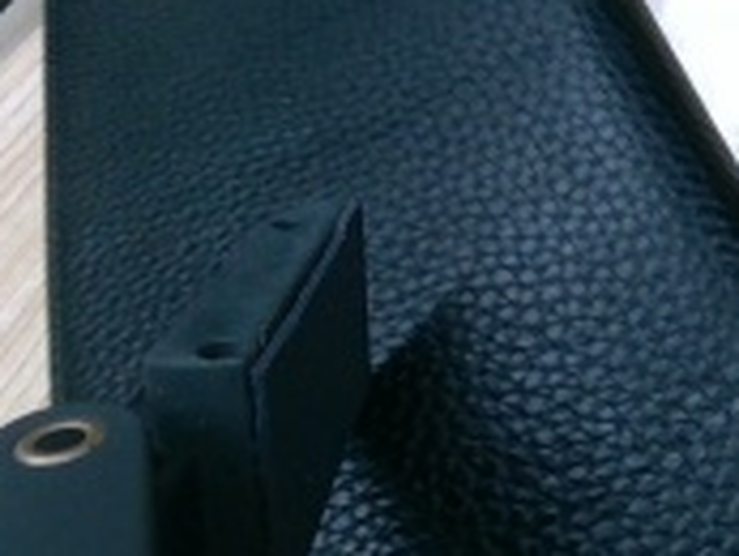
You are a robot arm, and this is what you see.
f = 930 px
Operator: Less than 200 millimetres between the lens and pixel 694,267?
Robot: yes
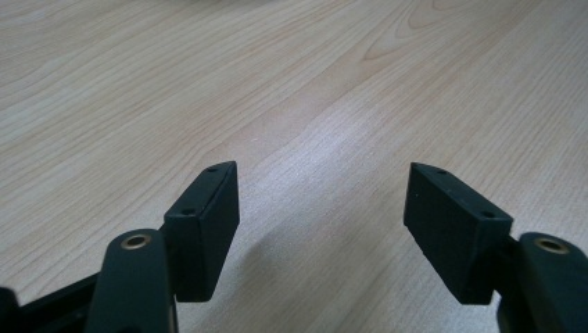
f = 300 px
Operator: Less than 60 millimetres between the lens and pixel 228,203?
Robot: no
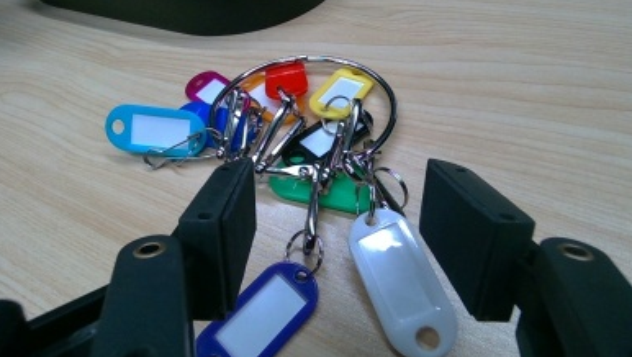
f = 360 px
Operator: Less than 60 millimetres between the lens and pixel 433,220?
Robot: no
